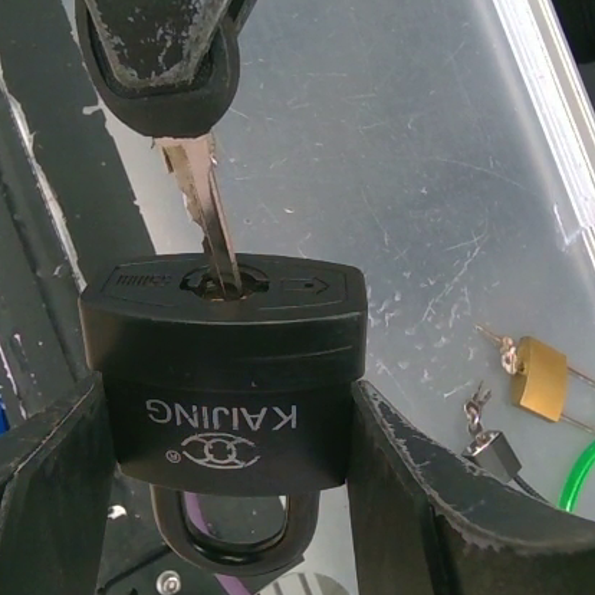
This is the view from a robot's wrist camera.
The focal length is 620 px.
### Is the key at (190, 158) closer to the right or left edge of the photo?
left

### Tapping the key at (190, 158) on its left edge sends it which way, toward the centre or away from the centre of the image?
toward the centre

